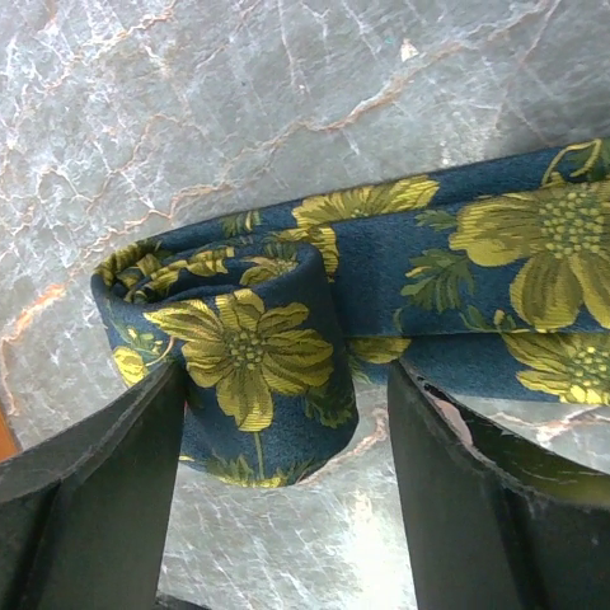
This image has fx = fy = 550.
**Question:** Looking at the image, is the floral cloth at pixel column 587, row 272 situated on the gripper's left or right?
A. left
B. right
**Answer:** B. right

